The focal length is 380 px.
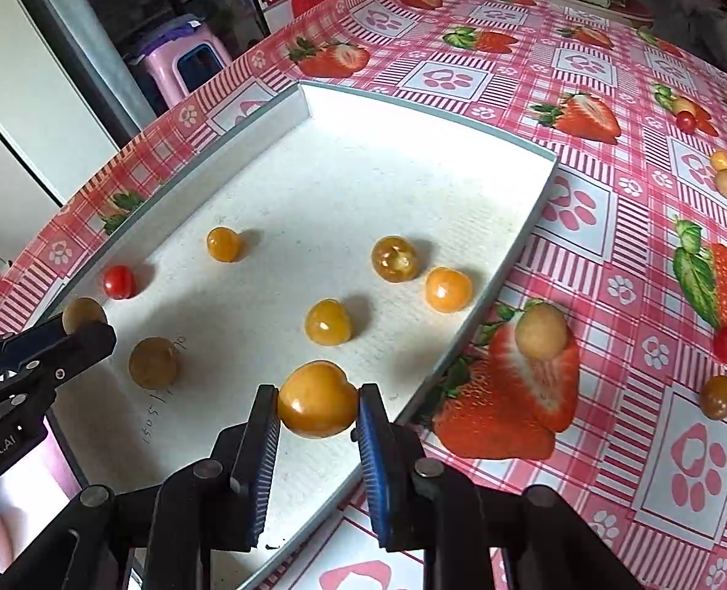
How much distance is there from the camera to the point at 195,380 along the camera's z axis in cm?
18.0

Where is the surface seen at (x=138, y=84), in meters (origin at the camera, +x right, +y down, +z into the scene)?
(-0.754, -0.750, 0.998)

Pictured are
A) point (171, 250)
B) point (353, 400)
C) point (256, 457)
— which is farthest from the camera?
point (171, 250)

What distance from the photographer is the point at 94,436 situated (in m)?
0.168

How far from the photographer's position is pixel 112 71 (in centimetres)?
83.7

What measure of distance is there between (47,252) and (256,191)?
163 mm

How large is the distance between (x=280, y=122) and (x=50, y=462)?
0.302 meters

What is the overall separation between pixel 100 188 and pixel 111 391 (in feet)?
0.497

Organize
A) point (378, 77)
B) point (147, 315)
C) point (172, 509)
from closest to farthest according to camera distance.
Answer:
point (172, 509) → point (147, 315) → point (378, 77)

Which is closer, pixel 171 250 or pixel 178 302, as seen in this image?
pixel 178 302

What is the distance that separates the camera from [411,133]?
24.6 cm

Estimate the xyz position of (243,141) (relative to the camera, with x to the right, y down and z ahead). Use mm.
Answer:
(-87, -116, 259)

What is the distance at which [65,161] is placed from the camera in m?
0.881

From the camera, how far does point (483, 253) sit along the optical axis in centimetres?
19.9

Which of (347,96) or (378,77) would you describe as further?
(378,77)

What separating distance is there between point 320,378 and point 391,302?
0.088 meters

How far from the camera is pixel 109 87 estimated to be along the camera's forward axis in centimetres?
86.5

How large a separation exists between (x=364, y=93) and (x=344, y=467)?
23.9 cm

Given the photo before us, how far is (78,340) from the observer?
0.139 m

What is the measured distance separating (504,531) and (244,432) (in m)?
0.067

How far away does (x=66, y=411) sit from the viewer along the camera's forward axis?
0.178 metres

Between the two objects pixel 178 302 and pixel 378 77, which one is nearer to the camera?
pixel 178 302

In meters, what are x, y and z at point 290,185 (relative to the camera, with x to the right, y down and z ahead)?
(-0.049, -0.075, 0.249)
